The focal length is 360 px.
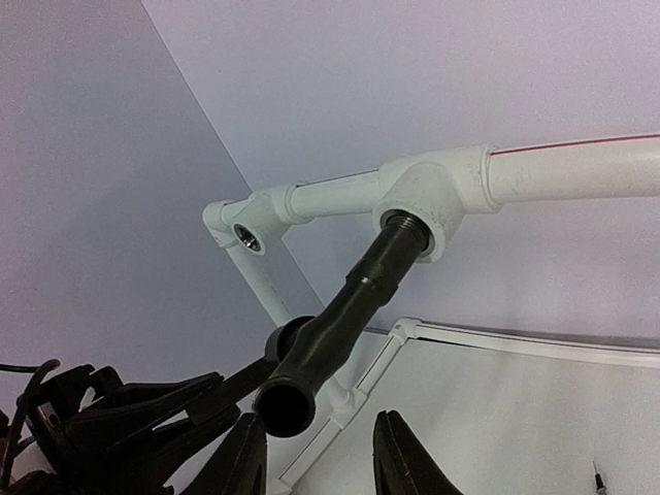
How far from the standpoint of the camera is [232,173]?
0.636 m

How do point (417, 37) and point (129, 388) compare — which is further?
point (417, 37)

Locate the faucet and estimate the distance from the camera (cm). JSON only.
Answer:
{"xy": [351, 304], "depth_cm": 12.4}

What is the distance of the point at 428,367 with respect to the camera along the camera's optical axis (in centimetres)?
55.2

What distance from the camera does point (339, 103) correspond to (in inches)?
17.31

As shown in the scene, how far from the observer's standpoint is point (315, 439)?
20.22 inches

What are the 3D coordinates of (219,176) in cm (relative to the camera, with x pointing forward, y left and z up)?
(61.6, 18.7, 12.9)

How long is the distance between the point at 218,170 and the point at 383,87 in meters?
0.349

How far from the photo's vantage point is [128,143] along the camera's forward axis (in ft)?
1.628

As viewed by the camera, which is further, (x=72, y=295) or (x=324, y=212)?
(x=72, y=295)

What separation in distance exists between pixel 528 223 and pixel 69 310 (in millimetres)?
640

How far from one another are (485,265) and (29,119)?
707 mm

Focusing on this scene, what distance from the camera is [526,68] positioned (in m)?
0.278

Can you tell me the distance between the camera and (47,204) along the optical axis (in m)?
0.409

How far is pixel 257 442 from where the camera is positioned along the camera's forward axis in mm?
82

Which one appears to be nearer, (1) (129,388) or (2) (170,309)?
(1) (129,388)

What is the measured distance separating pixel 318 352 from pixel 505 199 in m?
0.101

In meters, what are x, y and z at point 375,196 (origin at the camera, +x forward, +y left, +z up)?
(0.187, -0.028, 0.028)
